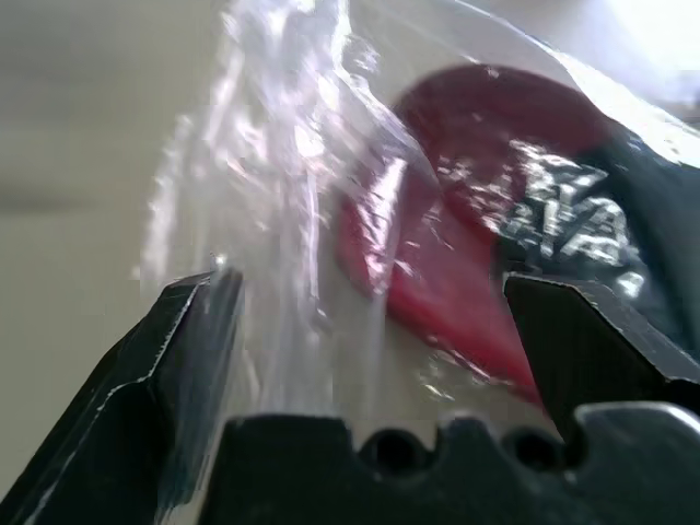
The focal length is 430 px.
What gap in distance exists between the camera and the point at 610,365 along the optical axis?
0.07 m

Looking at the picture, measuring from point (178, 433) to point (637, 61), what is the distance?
0.40 meters

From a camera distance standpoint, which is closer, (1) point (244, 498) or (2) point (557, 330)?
(1) point (244, 498)

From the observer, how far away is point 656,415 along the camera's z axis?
5.4 cm

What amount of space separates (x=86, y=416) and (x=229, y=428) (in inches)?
0.76

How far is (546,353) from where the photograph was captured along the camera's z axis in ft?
0.28

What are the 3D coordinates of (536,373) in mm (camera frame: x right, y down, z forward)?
(38, 23, 87)

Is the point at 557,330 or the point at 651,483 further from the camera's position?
the point at 557,330

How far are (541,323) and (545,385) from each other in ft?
0.04

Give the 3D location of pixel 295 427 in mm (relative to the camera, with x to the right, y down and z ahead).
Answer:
(-7, 21, 54)

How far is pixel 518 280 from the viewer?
0.314 feet

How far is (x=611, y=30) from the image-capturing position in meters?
0.34

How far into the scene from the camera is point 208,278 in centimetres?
8.6

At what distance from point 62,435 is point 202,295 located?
0.03 m

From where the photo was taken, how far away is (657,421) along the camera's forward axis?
53 mm

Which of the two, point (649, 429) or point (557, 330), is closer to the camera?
point (649, 429)

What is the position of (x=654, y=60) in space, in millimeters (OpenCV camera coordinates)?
(241, -155, 337)

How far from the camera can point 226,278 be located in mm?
92

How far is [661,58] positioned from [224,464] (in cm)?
43.5

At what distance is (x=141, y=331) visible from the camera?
6.8cm
